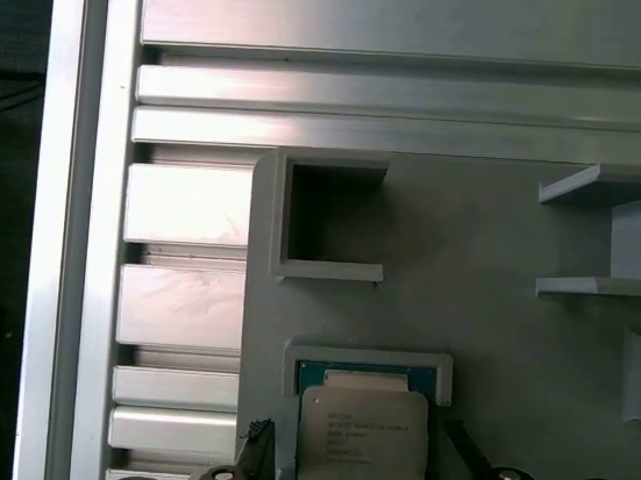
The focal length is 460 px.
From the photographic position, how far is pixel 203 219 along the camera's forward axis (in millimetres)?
182

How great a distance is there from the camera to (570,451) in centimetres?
16.3

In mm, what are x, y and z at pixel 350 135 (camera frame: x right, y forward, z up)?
(12, 182, 41)

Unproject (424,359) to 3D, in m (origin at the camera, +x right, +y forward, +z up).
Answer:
(0.035, 0.156, -0.041)

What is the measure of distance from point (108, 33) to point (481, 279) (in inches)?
6.92

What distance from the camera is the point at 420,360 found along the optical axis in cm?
15.6

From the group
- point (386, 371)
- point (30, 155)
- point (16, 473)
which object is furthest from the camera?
point (30, 155)

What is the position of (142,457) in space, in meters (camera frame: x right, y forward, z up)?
(-0.069, 0.177, -0.085)

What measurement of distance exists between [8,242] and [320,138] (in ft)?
3.665

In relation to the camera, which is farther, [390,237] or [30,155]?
[30,155]

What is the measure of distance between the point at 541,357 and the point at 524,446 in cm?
3.3

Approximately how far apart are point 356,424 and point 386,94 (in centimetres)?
12.4

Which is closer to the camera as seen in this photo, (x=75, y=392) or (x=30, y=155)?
(x=75, y=392)

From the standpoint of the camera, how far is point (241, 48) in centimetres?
18.6

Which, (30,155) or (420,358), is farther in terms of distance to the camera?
(30,155)

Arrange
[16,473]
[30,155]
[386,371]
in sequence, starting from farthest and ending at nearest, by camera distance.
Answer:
[30,155] > [16,473] > [386,371]

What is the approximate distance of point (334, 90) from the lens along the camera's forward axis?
184 mm

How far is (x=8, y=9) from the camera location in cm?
110.7

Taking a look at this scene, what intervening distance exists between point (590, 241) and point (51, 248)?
207 mm

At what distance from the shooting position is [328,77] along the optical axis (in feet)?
0.606

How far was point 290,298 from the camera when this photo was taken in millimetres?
171

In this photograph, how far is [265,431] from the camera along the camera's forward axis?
0.142 meters

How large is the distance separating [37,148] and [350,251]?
1133 mm
